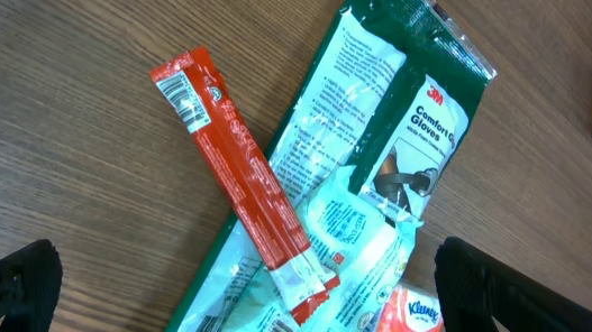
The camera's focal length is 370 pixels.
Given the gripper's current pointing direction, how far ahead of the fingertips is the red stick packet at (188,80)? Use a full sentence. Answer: The forward offset of the red stick packet at (188,80) from the gripper's fingertips along the gripper's axis is 113 mm.
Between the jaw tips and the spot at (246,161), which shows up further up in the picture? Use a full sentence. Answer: The spot at (246,161) is further up in the picture.
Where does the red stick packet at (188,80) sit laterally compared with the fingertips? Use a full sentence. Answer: Lining my fingers up with the red stick packet at (188,80) takes a sideways move of 32 mm to the left.
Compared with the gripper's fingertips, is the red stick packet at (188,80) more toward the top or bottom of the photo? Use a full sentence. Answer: The red stick packet at (188,80) is closer to the top edge than the gripper's fingertips.
